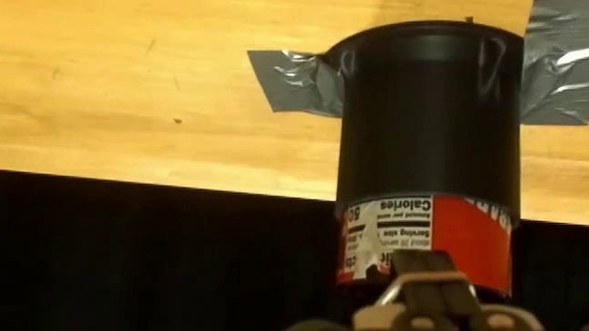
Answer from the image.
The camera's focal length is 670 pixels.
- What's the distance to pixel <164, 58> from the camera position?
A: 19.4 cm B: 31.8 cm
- B: 31.8 cm
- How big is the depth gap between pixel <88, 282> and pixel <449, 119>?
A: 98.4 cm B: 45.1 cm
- B: 45.1 cm
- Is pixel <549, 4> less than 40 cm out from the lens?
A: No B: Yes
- B: Yes
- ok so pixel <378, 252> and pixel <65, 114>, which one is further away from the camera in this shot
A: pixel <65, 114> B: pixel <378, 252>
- A: pixel <65, 114>
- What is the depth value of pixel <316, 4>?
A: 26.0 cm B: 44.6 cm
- A: 26.0 cm
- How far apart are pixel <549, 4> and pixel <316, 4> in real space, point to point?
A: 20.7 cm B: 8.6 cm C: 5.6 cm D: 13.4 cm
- B: 8.6 cm
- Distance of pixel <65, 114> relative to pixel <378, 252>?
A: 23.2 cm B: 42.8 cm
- A: 23.2 cm
